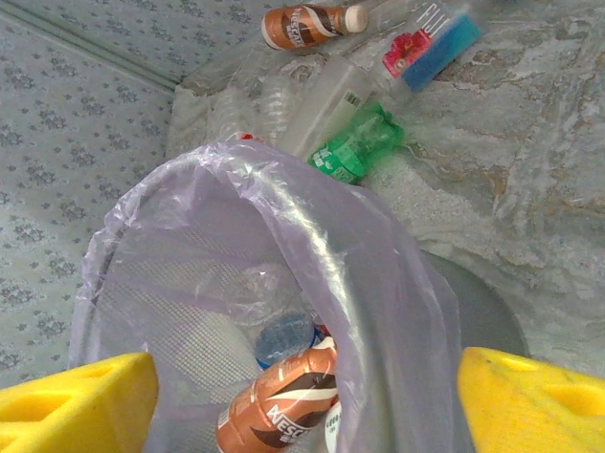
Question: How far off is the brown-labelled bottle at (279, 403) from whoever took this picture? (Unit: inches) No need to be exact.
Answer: 11

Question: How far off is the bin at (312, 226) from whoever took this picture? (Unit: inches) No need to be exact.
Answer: 5

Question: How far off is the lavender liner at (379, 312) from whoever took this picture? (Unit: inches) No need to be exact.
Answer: 5

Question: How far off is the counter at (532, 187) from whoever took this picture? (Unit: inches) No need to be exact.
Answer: 13

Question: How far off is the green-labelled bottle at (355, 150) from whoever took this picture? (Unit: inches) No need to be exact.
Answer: 17

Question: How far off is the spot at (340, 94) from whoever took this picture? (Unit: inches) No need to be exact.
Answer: 18

